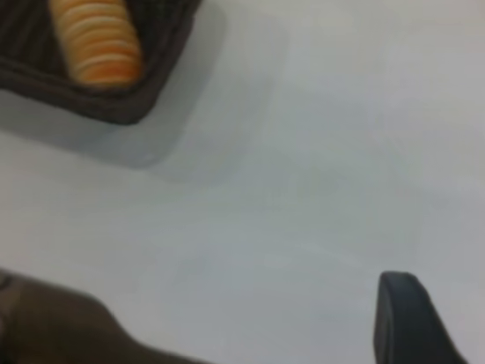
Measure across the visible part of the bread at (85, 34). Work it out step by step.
True size ≈ 6.4 cm
Opposite edges: (58, 44), (131, 20)
Size in pixels = √((131 - 58)² + (44 - 20)²) = 77 px
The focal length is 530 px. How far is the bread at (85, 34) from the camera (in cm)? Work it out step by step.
Distance = focal length · true size / size in pixels = 530 · 6.4 / 77 = 44.1 cm
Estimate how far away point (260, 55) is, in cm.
51.8
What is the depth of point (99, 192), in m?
0.448
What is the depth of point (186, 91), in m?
0.496
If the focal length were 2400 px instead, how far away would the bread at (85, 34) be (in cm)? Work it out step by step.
Distance = focal length · true size / size in pixels = 2400 · 6.4 / 77 = 199.5 cm
